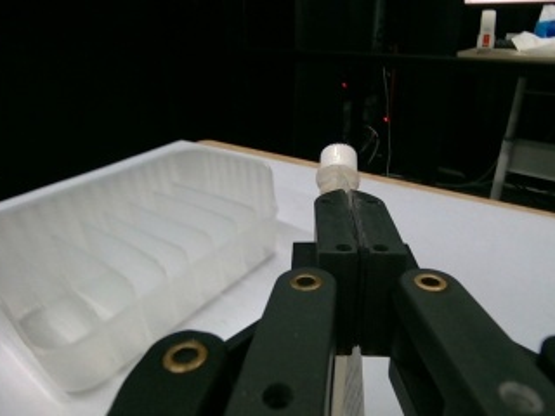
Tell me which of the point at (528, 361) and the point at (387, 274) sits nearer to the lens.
the point at (528, 361)
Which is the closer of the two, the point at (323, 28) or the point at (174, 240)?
the point at (174, 240)
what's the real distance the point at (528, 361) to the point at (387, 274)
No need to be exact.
33 millimeters
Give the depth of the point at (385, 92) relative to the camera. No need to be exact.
1891 millimeters
